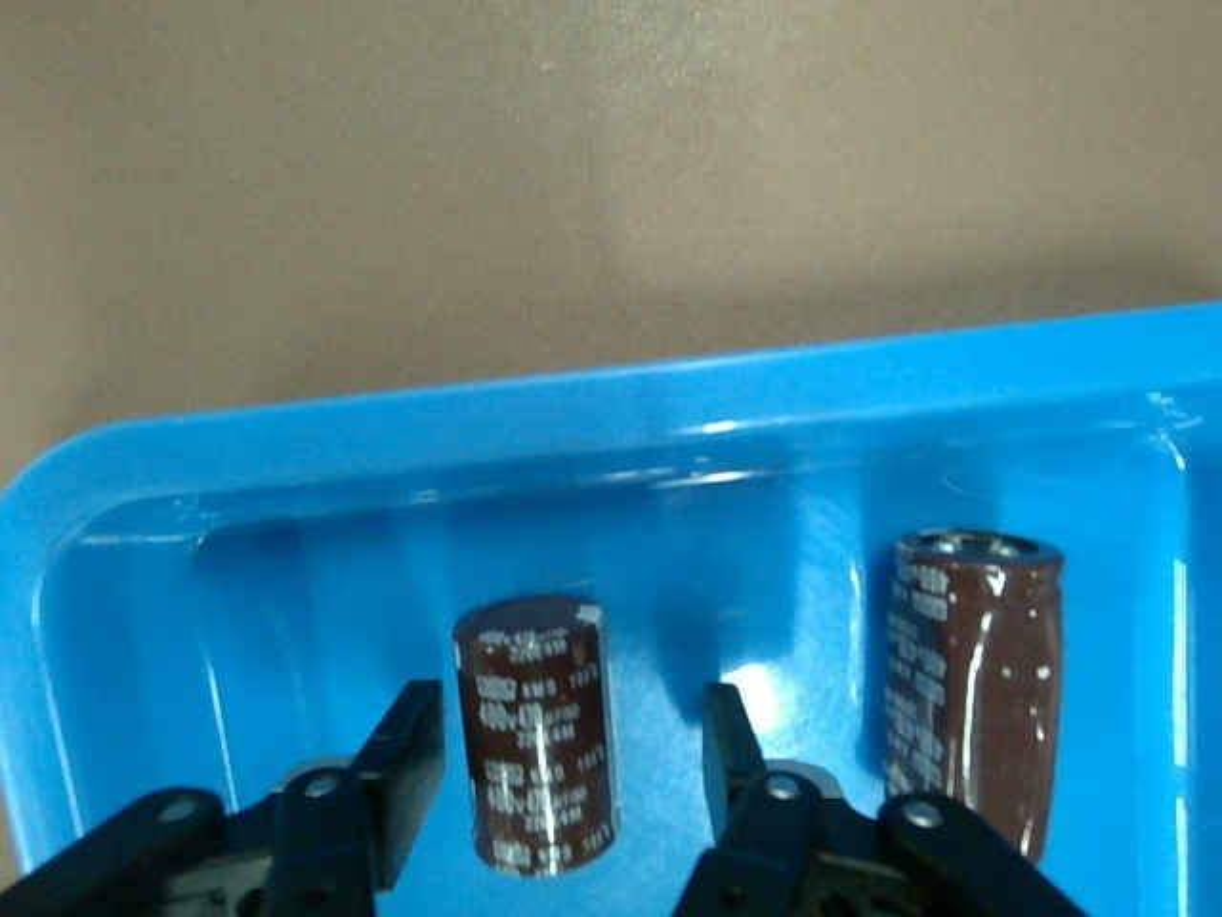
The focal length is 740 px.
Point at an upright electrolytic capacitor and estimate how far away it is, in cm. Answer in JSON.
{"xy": [529, 738], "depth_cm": 12.5}
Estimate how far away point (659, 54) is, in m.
0.147
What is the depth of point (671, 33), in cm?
14.7
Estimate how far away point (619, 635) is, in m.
0.160
